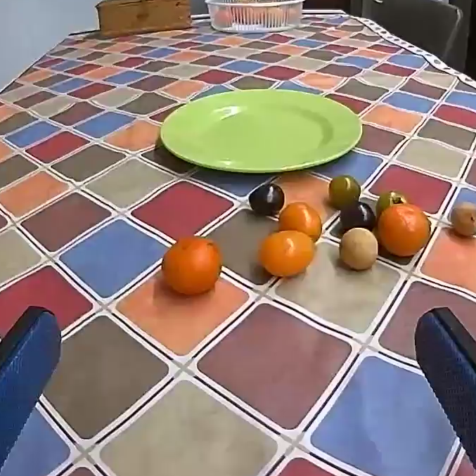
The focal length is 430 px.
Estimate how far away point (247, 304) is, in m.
0.27
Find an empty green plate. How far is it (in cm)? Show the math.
Location: (261, 129)
Edges: (159, 131), (362, 131)
Size in pixels = 362 - 159 = 203 px
Actual size: about 22.0 cm
Distance = focal length * actual size / size in pixels = 430 * 22.0 / 203 = 46.6 cm
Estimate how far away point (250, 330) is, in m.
0.25
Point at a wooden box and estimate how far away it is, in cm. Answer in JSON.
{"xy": [145, 12], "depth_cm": 107.6}
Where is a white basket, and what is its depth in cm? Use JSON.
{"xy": [254, 10], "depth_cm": 99.1}
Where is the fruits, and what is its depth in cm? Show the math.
Location: (298, 226)
Edges: (280, 212), (322, 226)
Size in pixels = sqrt((322 - 280)^2 + (226 - 212)^2) = 44 px
Actual size: about 3.2 cm
Distance = focal length * actual size / size in pixels = 430 * 3.2 / 44 = 31.3 cm
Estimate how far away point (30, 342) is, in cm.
9.2
